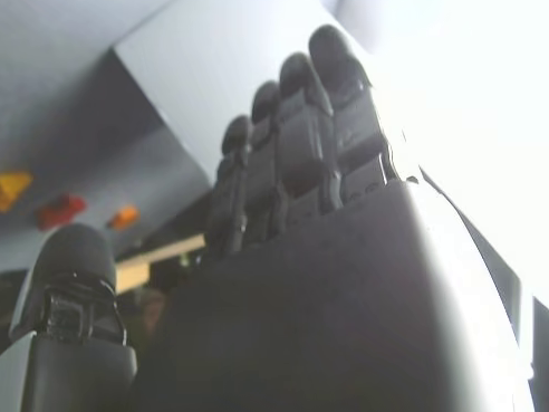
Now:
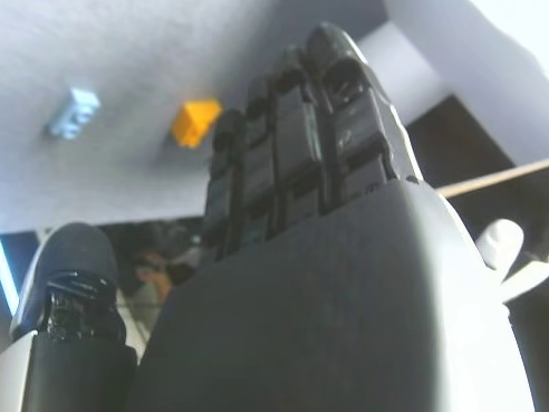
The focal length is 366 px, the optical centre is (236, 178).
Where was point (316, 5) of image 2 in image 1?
[110, 111]
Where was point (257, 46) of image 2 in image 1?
[63, 136]
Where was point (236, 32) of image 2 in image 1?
[41, 128]
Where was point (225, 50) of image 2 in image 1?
[34, 140]
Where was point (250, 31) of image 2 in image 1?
[55, 127]
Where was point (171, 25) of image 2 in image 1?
out of view
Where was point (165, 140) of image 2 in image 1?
out of view
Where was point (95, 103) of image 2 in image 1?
out of view
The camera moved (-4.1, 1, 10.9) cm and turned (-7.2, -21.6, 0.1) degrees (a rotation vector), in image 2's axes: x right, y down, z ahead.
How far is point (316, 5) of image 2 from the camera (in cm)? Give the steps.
Match in image 1: (110, 111)
Lens distortion: small
Corrected for the turn = (110, 111) rotated by (7.2, 21.6, -0.1) degrees = (251, 67)
Shift in x = 251 - 316 = -65 px
Pixels from centre = 251 - 236 = 15 px
Depth = (focal length · move right - pixels from centre · move ahead) / shift = (366 · (-4.1) - 15 · 10.9) / (-65) = (-1500.6 - 163.5) / (-65) = -1664.1 / (-65) = 25.6 cm
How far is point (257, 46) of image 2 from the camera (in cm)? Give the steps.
Match in image 1: (63, 136)
Lens distortion: small
Corrected for the turn = (63, 136) rotated by (7.2, 21.6, -0.1) degrees = (210, 94)
Shift in y = 94 - 46 = 48 px
Pixels from centre = 94 - 178 = -84 px
Depth = (focal length · move down - pixels from centre · move ahead) / shift = (366 · 1 - (-84) · 10.9) / 48 = (366 - (-915.6)) / 48 = 1281.6 / 48 = 26.7 cm
